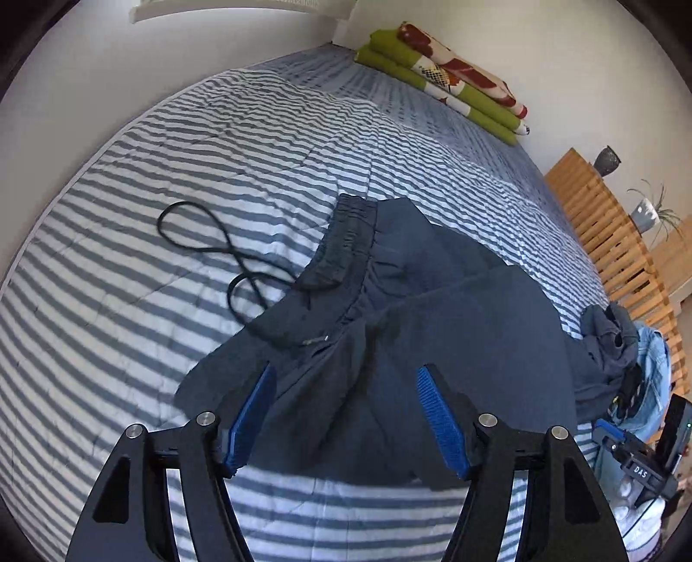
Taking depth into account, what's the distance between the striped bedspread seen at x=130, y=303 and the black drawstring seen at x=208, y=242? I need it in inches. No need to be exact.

Just about 4 in.

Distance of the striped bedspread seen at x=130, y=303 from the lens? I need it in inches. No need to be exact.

Maybe 6 in.

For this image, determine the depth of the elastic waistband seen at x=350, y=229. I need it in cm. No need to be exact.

The elastic waistband seen at x=350, y=229 sits about 27 cm away.

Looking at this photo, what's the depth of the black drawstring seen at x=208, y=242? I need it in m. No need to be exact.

Its depth is about 0.21 m.

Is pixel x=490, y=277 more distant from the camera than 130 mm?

Yes.

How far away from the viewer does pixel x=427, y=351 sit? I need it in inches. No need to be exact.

That's 9 in.

